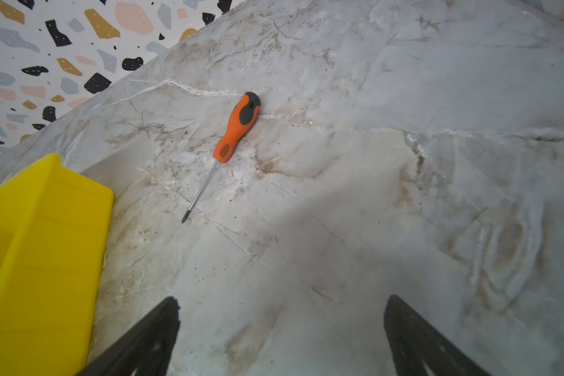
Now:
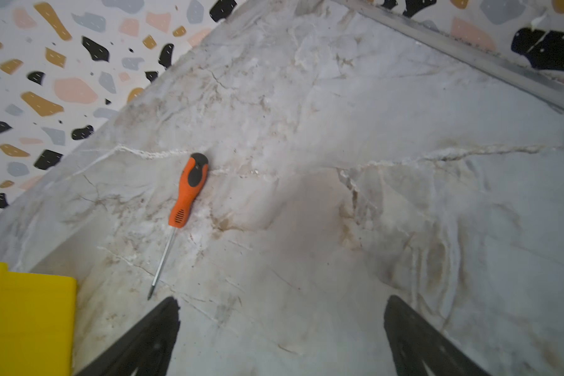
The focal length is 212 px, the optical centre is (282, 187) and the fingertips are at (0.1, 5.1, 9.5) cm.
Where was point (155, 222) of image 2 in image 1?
[196, 154]
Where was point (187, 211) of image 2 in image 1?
[233, 148]
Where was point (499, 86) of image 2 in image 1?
out of view
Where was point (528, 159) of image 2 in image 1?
out of view
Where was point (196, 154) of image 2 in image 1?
[251, 93]
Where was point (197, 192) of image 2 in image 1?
[245, 132]
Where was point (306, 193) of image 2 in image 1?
[364, 150]
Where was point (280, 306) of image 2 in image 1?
[319, 252]
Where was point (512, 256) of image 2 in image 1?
out of view
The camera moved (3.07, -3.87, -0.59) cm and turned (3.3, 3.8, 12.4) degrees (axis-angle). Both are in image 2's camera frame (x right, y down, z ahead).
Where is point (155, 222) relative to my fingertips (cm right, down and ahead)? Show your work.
In image 1: (196, 154)
Lens distortion: small, but non-square pixels can throw off triangulation
Estimated depth ≈ 26.7 cm
Right of the camera ≈ -16.1 cm
Down from the camera ≈ 4.1 cm
From the fingertips = (right, down, depth) - fingertips = (-16.1, 4.1, 26.7) - (0.1, 5.1, 9.5) = (-16.2, -1.0, 17.2) cm
Would the fingertips close on that exact spot? no
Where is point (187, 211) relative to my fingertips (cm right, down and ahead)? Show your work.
In image 1: (233, 148)
Lens distortion: small, but non-square pixels can throw off triangulation
Estimated depth ≈ 24.3 cm
Right of the camera ≈ -10.9 cm
Down from the camera ≈ 2.6 cm
From the fingertips = (right, down, depth) - fingertips = (-10.9, 2.6, 24.3) - (0.1, 5.1, 9.5) = (-11.0, -2.5, 14.8) cm
Would the fingertips close on that exact spot? no
